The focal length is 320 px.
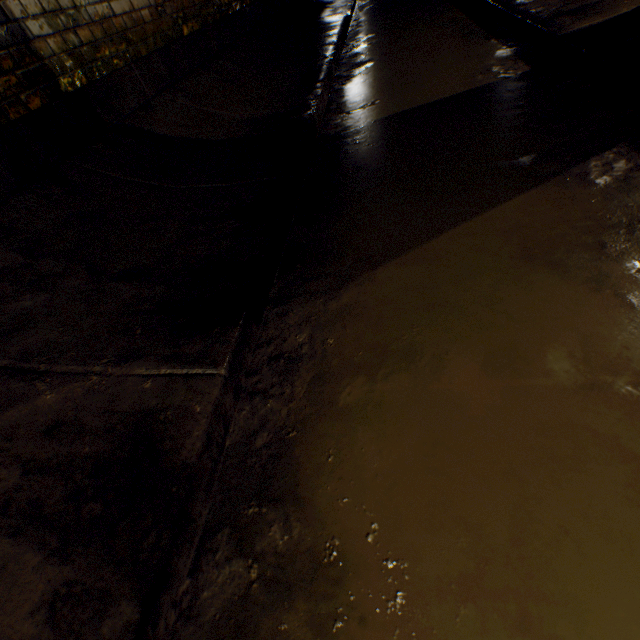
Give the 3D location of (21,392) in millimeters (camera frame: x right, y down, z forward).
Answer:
(-959, 233, 1028)

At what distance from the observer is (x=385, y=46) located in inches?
151

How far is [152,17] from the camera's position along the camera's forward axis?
9.64ft

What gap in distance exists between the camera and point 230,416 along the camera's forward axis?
0.97m

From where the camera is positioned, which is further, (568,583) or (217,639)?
(217,639)

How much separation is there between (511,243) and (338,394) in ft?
2.76

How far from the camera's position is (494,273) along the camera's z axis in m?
1.09

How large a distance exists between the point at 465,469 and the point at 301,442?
0.41 m

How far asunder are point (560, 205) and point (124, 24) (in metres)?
3.48

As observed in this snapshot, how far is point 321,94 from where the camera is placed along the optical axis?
108 inches

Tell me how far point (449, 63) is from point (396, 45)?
4.59ft

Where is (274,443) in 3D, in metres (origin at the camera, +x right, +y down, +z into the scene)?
(-0.13, 0.35, 0.90)

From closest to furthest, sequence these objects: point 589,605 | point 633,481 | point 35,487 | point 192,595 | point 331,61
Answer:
point 589,605
point 633,481
point 192,595
point 35,487
point 331,61

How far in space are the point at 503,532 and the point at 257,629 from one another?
53 cm

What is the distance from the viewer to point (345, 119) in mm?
2510

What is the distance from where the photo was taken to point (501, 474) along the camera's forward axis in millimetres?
709

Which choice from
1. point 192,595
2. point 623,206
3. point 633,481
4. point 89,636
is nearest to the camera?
point 89,636

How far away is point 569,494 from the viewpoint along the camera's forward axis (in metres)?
0.66

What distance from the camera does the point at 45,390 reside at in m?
1.02

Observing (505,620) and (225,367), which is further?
(225,367)

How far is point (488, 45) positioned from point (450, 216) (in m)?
2.59

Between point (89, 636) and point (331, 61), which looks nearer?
point (89, 636)

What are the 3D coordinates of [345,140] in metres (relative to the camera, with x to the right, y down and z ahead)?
(0.18, -1.25, 2.23)
